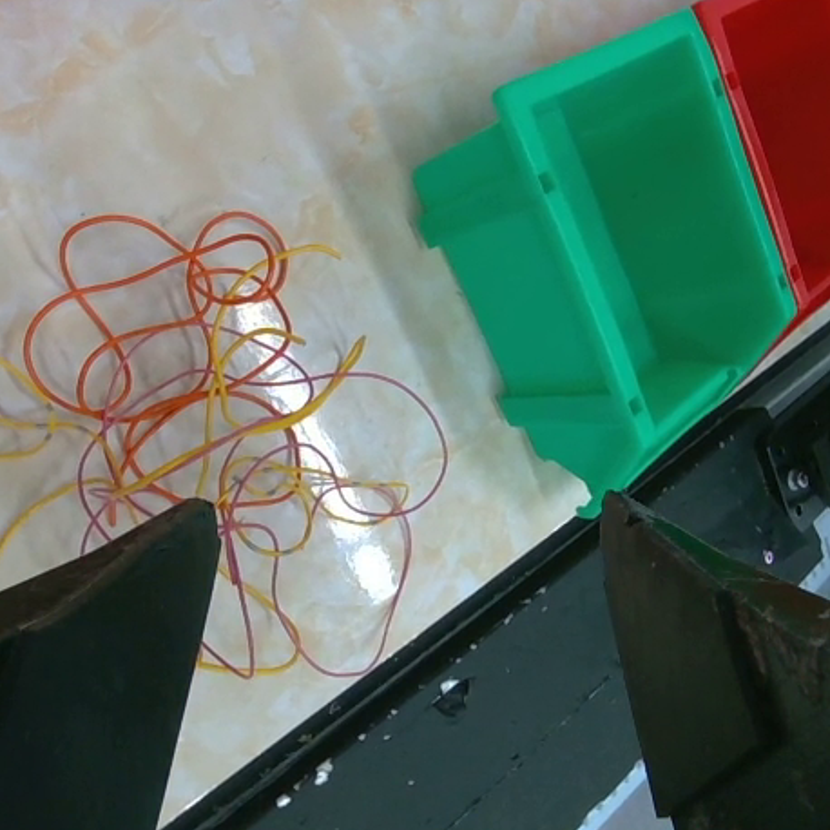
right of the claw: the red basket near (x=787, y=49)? Yes.
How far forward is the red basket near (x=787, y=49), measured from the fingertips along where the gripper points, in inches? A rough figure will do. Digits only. 12
